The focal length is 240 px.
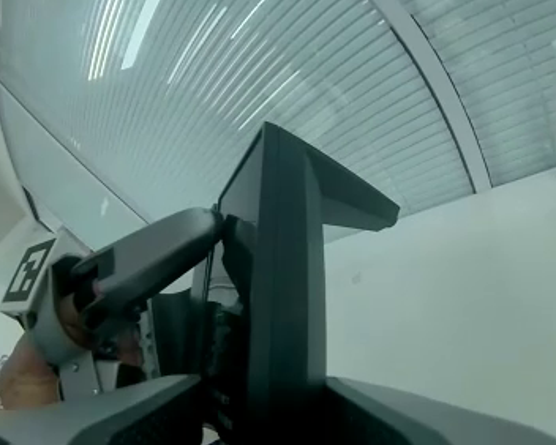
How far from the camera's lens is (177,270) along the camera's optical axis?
0.127 meters

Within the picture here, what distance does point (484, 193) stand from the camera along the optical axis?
0.410 meters

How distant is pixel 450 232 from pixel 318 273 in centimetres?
43.8

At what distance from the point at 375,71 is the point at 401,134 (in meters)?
0.133

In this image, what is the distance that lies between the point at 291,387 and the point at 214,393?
40mm

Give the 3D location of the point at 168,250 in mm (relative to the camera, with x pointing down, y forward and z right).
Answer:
(14, 123, -60)

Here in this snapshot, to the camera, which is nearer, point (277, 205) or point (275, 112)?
point (277, 205)

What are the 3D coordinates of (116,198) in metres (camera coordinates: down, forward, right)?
(-0.139, 1.008, -0.759)

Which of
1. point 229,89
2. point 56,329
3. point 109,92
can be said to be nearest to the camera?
point 56,329

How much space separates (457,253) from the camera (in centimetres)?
37.1

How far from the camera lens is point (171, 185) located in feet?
2.673

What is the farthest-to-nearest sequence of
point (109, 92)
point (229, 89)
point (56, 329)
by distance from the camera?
point (109, 92) → point (229, 89) → point (56, 329)

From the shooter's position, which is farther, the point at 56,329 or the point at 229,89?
the point at 229,89

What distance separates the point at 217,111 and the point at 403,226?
519 mm

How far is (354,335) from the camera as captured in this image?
393 mm

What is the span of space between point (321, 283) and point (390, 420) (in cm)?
6.3

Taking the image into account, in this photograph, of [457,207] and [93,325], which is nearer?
[93,325]

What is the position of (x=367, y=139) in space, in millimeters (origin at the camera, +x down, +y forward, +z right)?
(-179, 494, 188)

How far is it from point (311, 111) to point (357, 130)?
103 mm

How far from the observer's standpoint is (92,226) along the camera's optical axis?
1.367 meters

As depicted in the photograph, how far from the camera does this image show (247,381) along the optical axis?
0.083 meters

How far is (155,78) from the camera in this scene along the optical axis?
55.4cm

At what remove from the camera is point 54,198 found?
1339 millimetres
